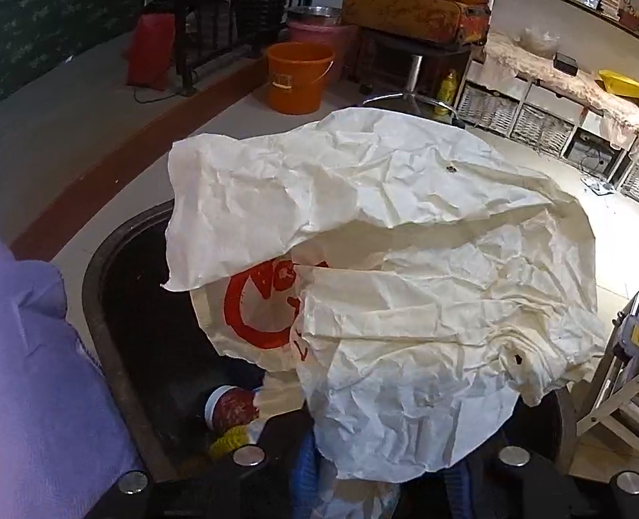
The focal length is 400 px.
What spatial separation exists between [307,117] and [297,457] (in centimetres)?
163.0

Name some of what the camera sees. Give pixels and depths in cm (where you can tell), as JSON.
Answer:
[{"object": "dark brown trash bin", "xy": [126, 315]}, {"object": "crumpled cream-white paper bag", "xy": [415, 302], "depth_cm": 8.9}, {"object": "red-and-white cup", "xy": [230, 406]}]

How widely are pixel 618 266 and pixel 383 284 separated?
147.2 centimetres

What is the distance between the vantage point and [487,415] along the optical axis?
0.078m

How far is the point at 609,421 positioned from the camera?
614mm

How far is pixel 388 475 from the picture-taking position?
8.0 cm

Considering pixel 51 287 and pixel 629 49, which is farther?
pixel 629 49

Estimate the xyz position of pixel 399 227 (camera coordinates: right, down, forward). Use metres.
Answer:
(0.019, -0.008, 0.092)

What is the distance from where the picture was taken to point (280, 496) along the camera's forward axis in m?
0.068

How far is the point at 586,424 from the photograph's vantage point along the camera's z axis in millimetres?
651

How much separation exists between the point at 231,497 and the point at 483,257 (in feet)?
0.272

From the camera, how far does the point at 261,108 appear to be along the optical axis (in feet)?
5.276

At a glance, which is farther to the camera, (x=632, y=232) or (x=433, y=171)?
(x=632, y=232)

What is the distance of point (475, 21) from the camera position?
1180 mm

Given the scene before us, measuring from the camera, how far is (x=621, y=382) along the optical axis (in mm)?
590

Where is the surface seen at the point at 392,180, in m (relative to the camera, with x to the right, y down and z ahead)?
(0.018, -0.020, 0.099)

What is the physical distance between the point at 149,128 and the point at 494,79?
4.592 feet

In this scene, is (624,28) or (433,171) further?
(624,28)
